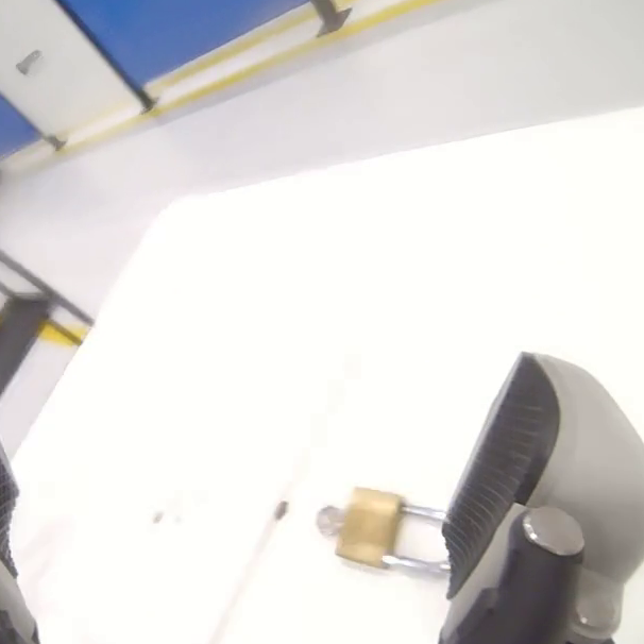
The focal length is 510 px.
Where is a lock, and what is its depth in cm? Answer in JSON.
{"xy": [366, 530], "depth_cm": 30.8}
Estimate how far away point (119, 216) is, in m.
2.694
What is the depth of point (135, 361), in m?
0.579
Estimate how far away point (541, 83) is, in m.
1.324
